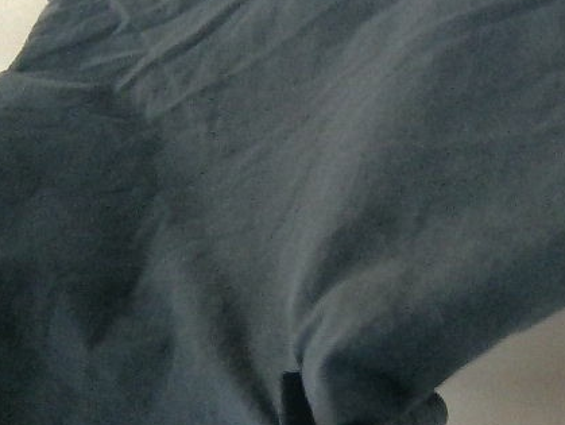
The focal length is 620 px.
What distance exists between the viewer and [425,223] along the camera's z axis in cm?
17.8

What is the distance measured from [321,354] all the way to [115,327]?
11.7 centimetres

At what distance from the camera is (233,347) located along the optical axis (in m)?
0.209

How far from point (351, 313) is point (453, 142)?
0.062 meters

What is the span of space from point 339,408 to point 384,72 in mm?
112

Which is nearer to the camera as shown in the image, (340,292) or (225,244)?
(340,292)

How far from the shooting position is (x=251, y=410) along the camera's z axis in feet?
0.625

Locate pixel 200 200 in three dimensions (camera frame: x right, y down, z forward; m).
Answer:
(-0.033, -0.005, 0.249)

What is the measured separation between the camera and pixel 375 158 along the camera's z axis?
18.9cm

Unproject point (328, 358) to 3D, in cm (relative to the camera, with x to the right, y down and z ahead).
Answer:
(1.1, 3.4, 14.9)

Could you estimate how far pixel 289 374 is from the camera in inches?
5.96

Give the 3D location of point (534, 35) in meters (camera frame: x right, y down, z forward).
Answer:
(0.074, -0.052, 0.183)

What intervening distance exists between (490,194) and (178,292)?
0.383ft

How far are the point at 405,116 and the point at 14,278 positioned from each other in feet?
0.593

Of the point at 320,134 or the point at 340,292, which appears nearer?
the point at 340,292

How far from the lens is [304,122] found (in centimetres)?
22.4

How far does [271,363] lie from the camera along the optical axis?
0.641 ft

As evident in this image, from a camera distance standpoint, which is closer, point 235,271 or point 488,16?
point 488,16

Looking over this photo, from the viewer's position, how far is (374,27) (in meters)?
0.216

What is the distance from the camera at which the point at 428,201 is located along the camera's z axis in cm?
18.0

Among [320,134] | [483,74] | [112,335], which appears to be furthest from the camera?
[112,335]

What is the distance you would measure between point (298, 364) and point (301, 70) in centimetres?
11.5

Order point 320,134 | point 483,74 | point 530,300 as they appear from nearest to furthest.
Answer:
point 530,300
point 483,74
point 320,134
